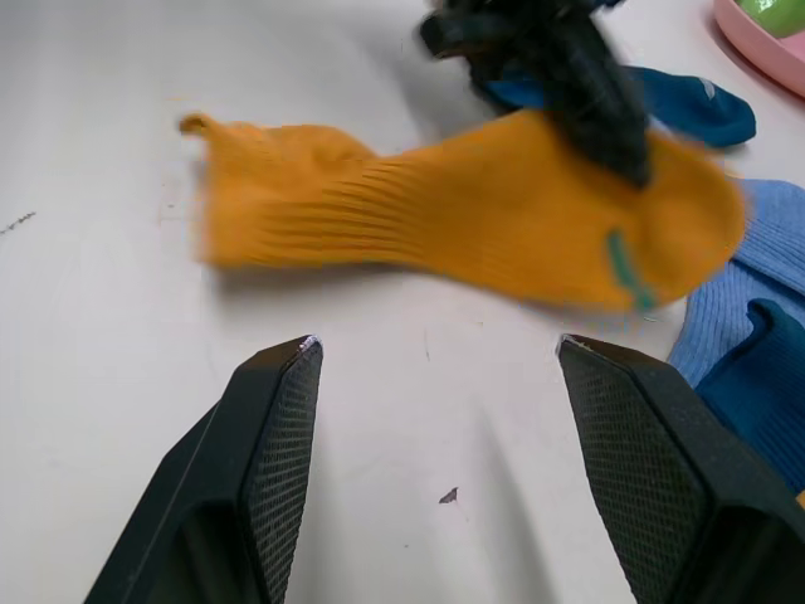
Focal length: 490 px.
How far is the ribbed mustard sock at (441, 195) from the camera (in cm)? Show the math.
Actual size: about 18.4 cm
Edge pixels: (209, 169), (743, 230)
Size in pixels = sqrt((743 - 209)^2 + (230 - 169)^2) = 537 px
Distance = focal length * actual size / size in pixels = 490 * 18.4 / 537 = 16.8 cm
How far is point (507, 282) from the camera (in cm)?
18.6
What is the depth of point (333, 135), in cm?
18.9
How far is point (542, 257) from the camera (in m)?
0.184
